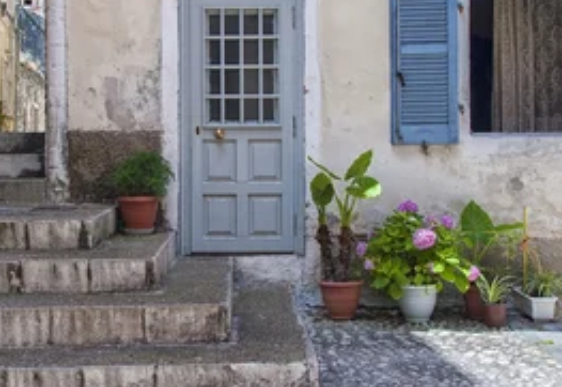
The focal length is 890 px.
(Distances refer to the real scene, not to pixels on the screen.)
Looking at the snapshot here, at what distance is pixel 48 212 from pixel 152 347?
185 cm

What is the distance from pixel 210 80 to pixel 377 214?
175 cm

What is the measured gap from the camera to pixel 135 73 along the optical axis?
721cm

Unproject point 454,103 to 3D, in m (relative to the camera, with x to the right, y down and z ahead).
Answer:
(1.40, -0.73, 7.32)

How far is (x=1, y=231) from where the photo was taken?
5.76m

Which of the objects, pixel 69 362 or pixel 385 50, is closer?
pixel 69 362

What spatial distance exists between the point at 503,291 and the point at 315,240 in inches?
58.8

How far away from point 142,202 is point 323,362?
2.08m

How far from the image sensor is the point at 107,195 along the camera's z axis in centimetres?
723

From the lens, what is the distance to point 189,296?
17.4 feet

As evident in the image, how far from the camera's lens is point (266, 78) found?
7346 mm

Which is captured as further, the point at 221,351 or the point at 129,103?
the point at 129,103

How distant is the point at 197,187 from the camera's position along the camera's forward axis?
7.35 m

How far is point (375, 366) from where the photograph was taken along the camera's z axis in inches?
218

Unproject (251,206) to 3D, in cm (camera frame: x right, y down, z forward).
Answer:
(-25, 10, 740)

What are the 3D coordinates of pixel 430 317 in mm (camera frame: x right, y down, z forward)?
(1139, 941, 7056)

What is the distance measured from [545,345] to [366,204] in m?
1.82

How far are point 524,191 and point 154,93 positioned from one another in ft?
10.2

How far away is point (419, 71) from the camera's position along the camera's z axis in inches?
287

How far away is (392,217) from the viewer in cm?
693

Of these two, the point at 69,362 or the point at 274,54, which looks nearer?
the point at 69,362
